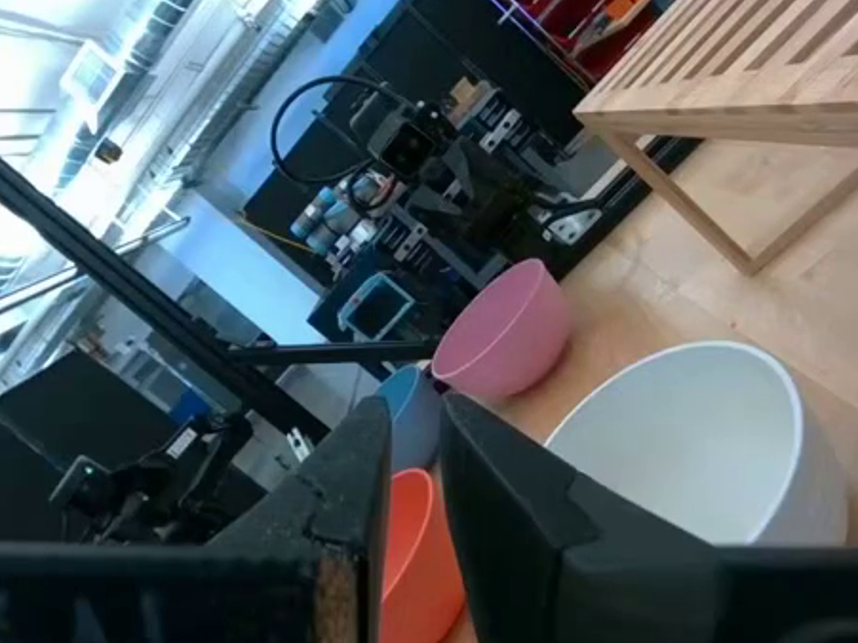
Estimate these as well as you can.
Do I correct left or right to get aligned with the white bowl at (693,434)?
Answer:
right
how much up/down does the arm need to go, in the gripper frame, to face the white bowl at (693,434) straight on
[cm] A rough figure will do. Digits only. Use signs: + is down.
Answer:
+11
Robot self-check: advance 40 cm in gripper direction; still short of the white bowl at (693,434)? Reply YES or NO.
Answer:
NO.
